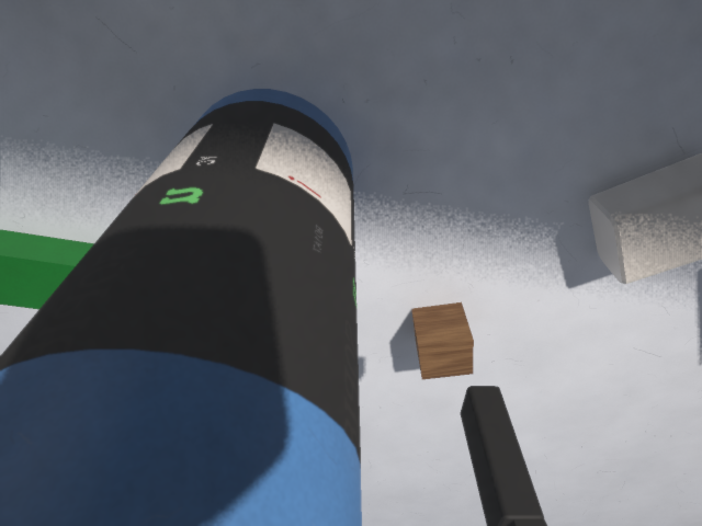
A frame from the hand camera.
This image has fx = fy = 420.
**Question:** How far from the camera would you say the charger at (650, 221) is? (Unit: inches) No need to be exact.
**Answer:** About 6 inches from the camera.

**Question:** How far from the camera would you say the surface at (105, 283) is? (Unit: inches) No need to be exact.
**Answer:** About 3 inches from the camera.

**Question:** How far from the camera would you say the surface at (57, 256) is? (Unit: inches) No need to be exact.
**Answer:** About 7 inches from the camera.

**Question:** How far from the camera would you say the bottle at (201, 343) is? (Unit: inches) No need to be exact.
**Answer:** About 2 inches from the camera.

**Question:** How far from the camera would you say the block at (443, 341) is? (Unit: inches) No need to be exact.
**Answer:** About 8 inches from the camera.

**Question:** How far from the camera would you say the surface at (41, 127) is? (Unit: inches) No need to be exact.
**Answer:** About 6 inches from the camera.

